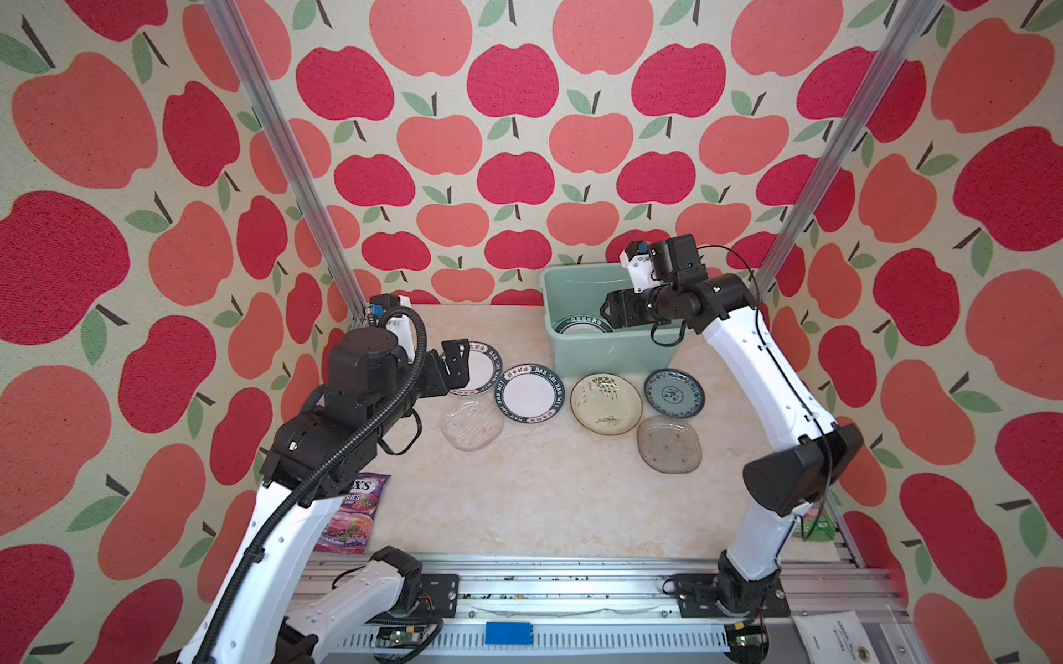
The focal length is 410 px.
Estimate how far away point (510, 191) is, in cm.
99.8
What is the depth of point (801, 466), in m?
0.45
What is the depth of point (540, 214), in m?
1.04
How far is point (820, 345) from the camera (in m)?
0.96
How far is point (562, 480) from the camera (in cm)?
90.2
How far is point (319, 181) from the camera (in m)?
0.96
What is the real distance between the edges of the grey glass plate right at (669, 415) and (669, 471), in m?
0.14
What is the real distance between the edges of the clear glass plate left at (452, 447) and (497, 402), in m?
0.15
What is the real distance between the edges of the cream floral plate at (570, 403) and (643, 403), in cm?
17.8
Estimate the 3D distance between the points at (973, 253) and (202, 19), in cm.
131.2
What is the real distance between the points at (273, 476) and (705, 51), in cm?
99.7
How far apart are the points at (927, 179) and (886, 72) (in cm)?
23.7
